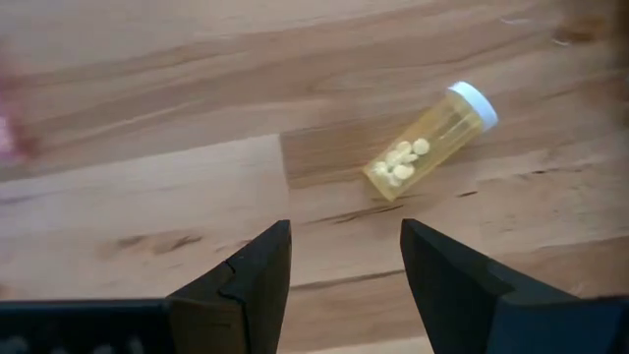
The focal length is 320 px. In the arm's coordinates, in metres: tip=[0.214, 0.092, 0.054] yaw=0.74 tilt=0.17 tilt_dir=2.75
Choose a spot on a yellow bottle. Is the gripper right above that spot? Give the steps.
Yellow bottle: at (430, 140)
Spot straight below the gripper: (348, 186)
Offset right in the image: about 0.043 m
Offset up in the image: about 0.026 m
Image right, in the arm's axes = (cos(yaw), sin(yaw)) = (cos(0.74), sin(0.74)) = (0.738, 0.674)
Image up, in the arm's axes = (-sin(yaw), cos(yaw)) = (-0.674, 0.738)
Move = offset right * image right + offset up * image up = 0.043 * (0.738, 0.674) + 0.026 * (-0.674, 0.738) = (0.014, 0.048) m
Goal = tip + move = (0.214, 0.092) + (0.014, 0.048) = (0.228, 0.140) m
Length of the move = sqrt(0.014^2 + 0.048^2) = 0.050 m
Lined up (within 0.02 m)? 0.050 >= 0.02, so no
